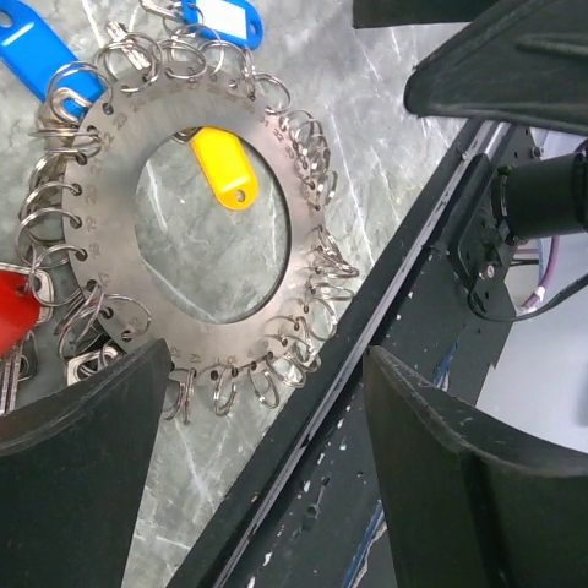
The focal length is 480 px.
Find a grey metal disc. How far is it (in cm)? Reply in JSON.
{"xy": [143, 119], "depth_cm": 18.7}
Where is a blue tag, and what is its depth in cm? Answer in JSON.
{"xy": [233, 18], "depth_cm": 22.6}
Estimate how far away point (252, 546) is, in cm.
22.4
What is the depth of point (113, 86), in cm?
17.9
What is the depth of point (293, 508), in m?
0.239
